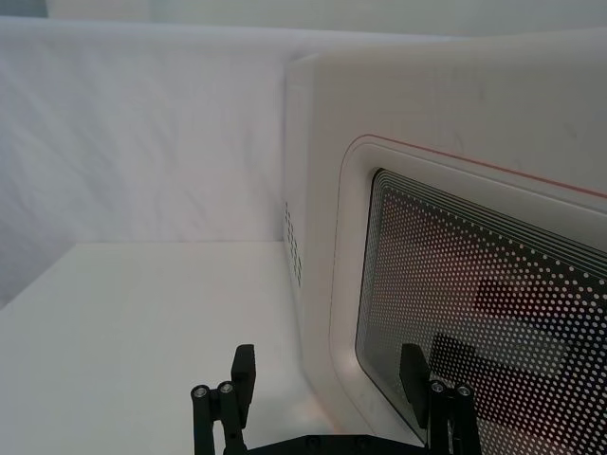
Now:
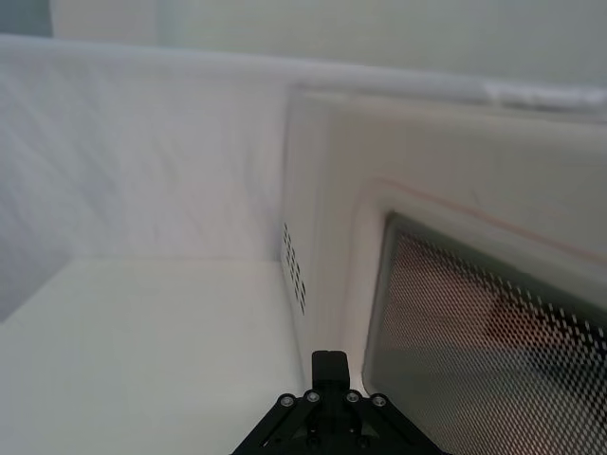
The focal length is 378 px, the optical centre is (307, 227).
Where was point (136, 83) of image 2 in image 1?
[131, 63]
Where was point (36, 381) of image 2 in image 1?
[34, 360]
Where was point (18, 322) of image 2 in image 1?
[20, 304]
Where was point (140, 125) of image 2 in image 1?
[137, 106]
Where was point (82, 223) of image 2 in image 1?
[84, 207]
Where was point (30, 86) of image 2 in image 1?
[26, 69]
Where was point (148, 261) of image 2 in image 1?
[151, 244]
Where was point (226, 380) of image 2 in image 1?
[223, 359]
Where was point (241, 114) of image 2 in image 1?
[239, 91]
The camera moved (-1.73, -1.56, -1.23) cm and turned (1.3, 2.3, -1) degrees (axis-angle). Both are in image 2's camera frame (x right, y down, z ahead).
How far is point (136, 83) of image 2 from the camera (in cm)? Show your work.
Same point in image 1: (131, 63)
Lens distortion: small
With the camera's turn undone = (131, 63) rotated by (-1.3, -2.3, 1) degrees = (117, 67)
Parallax in x = 117 − 136 = -19 px
Pixels from centre = 117 − 307 = -190 px
Depth = (focal length × move right − pixels from centre × move ahead) ÷ parallax = (378 × (-1.73) − (-190) × (-1.23)) ÷ (-19) = (-653.94 − 233.7) ÷ (-19) = -887.64 ÷ (-19) = 46.7 cm
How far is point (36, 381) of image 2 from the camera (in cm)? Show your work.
Same point in image 1: (34, 360)
Lens distortion: small
With the camera's turn undone = (34, 360) rotated by (-1.3, -2.3, 1) degrees = (5, 369)
Parallax in x = 5 − 36 = -31 px
Pixels from centre = 5 − 307 = -302 px
Depth = (focal length × move right − pixels from centre × move ahead) ÷ parallax = (378 × (-1.73) − (-302) × (-1.23)) ÷ (-31) = (-653.94 − 371.46) ÷ (-31) = -1025.4 ÷ (-31) = 33.1 cm
